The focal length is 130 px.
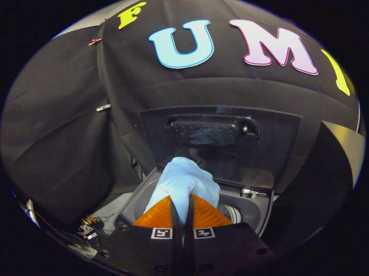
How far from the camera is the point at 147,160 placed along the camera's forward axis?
94.4 cm

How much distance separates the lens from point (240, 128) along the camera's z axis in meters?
0.204

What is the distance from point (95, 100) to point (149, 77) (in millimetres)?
464

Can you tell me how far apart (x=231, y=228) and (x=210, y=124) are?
18.1 cm

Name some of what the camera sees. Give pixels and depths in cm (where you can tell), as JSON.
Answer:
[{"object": "washing machine", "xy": [134, 207], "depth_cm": 27.0}, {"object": "pale blue garment", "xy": [184, 182]}]

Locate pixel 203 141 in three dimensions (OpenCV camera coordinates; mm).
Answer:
(37, 8, 249)

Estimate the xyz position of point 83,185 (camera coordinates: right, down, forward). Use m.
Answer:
(-0.865, 0.451, 0.736)

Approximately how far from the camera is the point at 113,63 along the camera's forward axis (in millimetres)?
585

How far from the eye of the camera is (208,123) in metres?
0.216

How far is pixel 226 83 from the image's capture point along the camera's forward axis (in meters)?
0.438

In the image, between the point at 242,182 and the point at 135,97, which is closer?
the point at 242,182

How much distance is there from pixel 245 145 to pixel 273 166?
89 millimetres

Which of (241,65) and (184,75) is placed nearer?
(241,65)

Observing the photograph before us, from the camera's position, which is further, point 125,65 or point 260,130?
point 125,65

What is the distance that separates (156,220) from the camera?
8.0 centimetres

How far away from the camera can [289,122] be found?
0.496ft

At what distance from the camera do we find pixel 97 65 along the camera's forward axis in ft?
1.944

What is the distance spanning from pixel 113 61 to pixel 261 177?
39.28 inches
